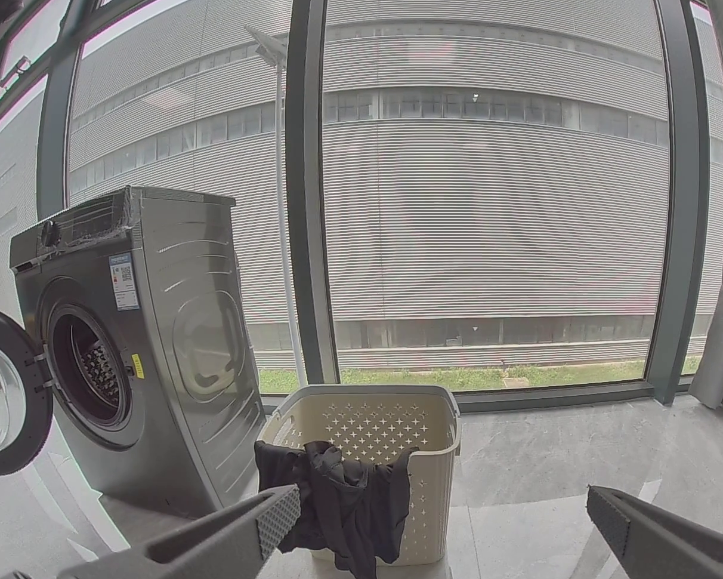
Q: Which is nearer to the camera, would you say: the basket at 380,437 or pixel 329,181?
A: The basket at 380,437
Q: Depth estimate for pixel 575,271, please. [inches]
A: Approximately 40.1in
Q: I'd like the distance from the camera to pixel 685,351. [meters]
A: Approximately 0.817m
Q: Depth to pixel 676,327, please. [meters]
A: Approximately 0.842m
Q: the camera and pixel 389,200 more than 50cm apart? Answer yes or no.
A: Yes
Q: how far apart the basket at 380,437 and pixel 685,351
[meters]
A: Approximately 1.293m
